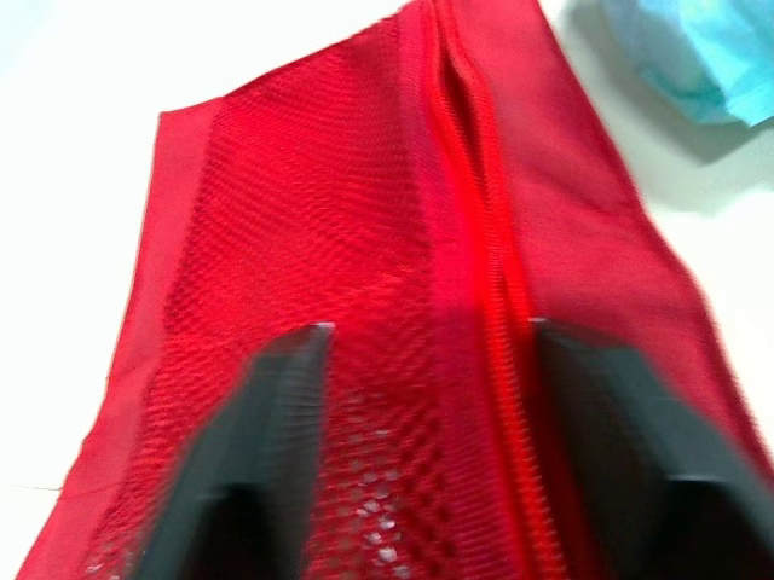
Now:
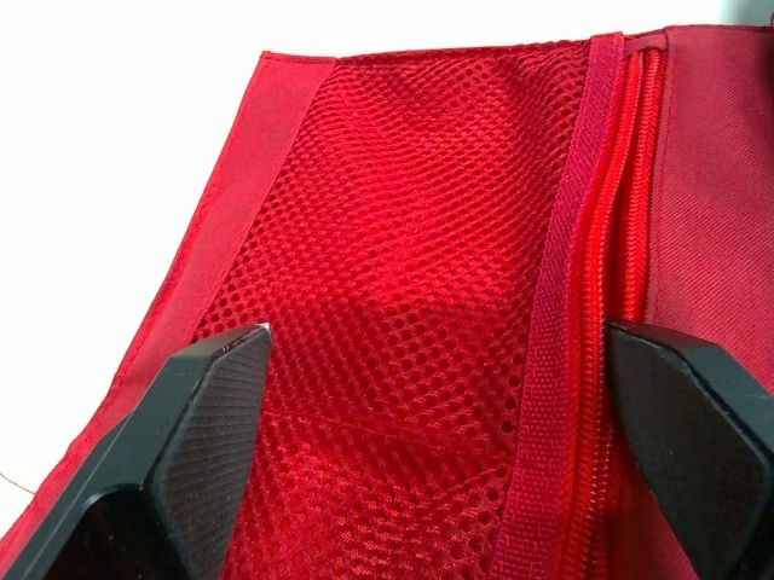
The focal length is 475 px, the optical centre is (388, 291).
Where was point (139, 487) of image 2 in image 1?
on the gripper
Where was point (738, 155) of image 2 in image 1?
[552, 127]
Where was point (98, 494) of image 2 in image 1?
on the gripper
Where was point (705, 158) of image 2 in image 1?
[521, 133]
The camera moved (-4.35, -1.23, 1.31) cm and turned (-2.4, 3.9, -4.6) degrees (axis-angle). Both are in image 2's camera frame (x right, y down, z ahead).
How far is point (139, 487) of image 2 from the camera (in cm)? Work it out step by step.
In image 1: it moves with the camera, so can't triangulate
Depth ≈ 5.5 cm
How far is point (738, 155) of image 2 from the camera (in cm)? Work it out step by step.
In image 1: (552, 127)
Lens distortion: small
With the camera's turn undone = (552, 127) rotated by (2.4, -3.9, 4.6) degrees = (532, 121)
Disparity in x = 532 - 738 = -206 px
Pixels from centre = 532 - 388 = 144 px
Depth = (focal length · move right - pixels from centre · move ahead) / disparity = (475 · (-4.35) - 144 · 1.31) / (-206) = (-2066.25 - 188.64) / (-206) = -2254.89 / (-206) = 10.9 cm
